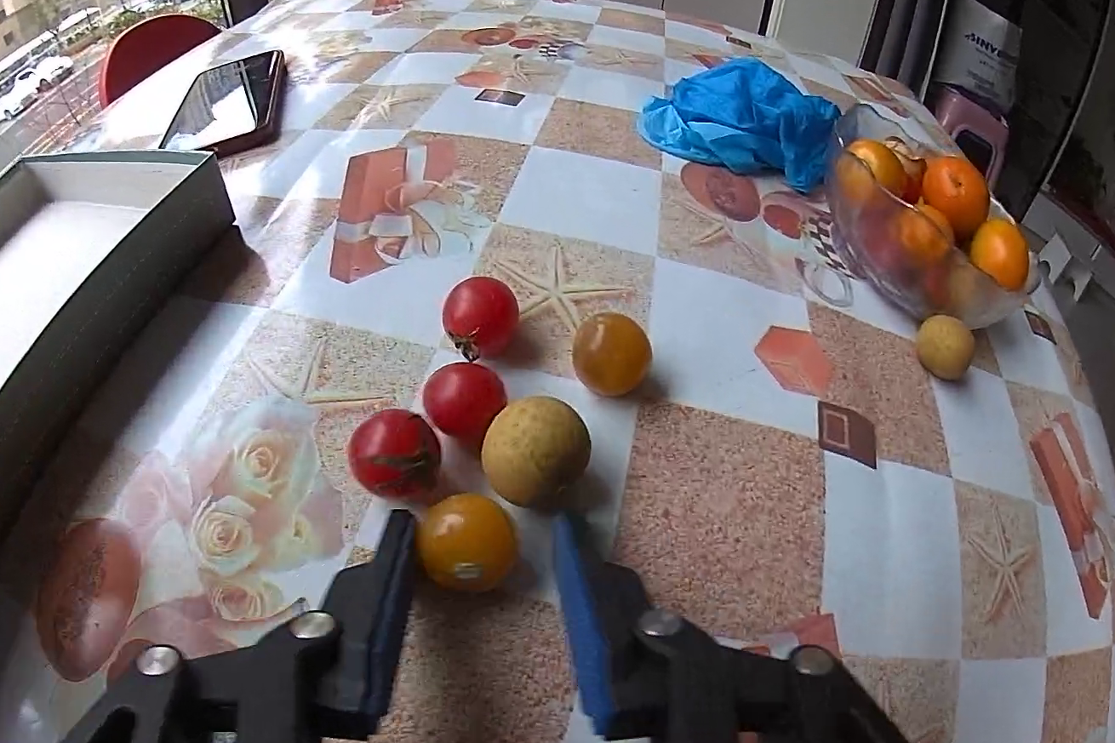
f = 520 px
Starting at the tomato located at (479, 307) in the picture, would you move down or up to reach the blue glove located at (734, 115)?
Up
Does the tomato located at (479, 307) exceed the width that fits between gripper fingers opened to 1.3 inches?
No
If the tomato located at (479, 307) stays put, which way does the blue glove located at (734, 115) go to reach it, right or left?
Left
